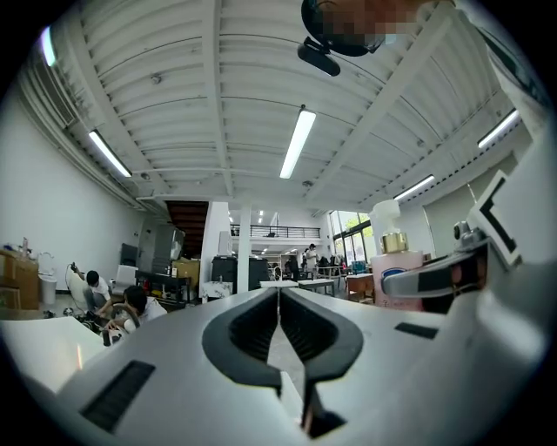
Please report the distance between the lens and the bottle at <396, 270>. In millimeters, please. 118 mm
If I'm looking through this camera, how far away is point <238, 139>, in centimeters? 180.1 cm
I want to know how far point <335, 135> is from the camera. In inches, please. 66.7 in
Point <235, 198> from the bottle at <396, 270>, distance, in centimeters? 321.7 cm
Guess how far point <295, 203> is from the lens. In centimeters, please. 339.5 cm
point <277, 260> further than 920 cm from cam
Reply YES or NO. NO
